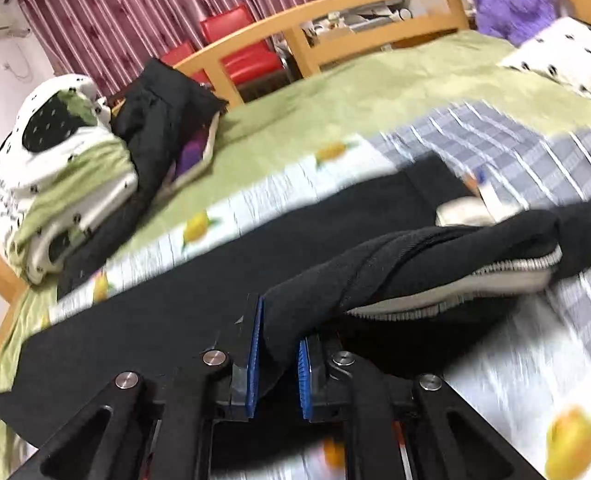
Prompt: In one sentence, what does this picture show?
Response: It shows a two-fingered gripper at a piece of dark zippered fabric on a bed with green and patterned covers.

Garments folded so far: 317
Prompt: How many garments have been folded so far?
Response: 317 garments

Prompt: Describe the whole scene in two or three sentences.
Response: A black gripper with blue-edged fingers is reaching over a bed, where dark fabric with a pale-lined zipper edge lies on patterned bedding. A heap of dark and black-and-white spotted fabric sits to the left on a green cover. Behind the wooden rail of the bed there are red chairs and a dark reddish curtain.

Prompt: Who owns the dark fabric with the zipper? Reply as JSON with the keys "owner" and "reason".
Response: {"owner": null, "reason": "The photo doesn't show who owns the fabric, so I can't tell."}

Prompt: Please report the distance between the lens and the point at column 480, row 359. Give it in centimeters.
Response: approximately 15.9 centimeters

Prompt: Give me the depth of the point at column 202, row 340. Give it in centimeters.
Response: approximately 28.2 centimeters

